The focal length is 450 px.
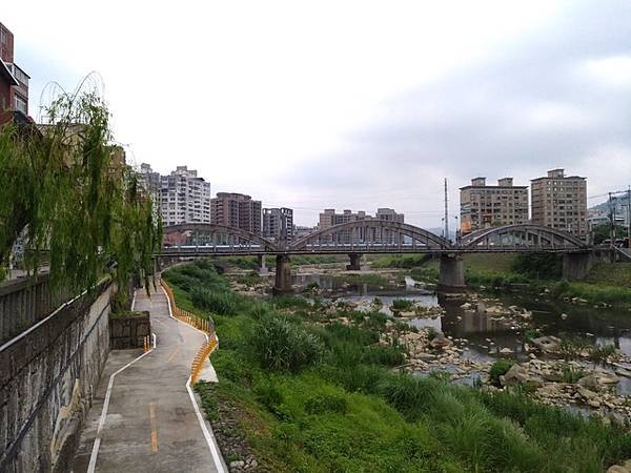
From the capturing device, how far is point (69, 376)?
9.46m

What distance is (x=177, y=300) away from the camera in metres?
31.8

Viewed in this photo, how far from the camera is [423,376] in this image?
57.6ft

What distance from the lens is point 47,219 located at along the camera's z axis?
5.93 metres

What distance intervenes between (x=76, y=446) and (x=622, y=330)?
34.8m

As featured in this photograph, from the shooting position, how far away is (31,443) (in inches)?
257

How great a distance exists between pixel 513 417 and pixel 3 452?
537 inches

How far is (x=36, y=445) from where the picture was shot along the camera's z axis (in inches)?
267

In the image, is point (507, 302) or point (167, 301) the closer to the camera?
point (167, 301)

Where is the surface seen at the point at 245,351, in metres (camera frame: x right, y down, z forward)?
(-2.63, 4.33, 16.94)

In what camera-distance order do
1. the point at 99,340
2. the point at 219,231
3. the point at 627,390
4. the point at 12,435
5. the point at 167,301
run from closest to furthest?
1. the point at 12,435
2. the point at 99,340
3. the point at 627,390
4. the point at 167,301
5. the point at 219,231

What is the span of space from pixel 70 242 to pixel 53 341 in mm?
2626

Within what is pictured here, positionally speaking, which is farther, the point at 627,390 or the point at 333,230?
the point at 333,230

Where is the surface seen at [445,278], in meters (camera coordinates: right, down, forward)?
(17.45, 5.58, 60.59)

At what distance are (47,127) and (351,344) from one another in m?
18.9

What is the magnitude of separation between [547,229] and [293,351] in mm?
57357

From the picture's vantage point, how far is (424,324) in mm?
33875

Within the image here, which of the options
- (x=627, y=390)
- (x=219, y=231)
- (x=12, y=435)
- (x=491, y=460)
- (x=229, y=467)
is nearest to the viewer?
(x=12, y=435)

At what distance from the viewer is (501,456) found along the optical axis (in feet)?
35.6

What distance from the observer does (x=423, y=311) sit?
38.5m

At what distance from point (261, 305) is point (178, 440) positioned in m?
23.1

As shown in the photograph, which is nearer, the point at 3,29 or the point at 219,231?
the point at 3,29

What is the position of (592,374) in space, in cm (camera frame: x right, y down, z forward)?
(1204, 601, 1959)
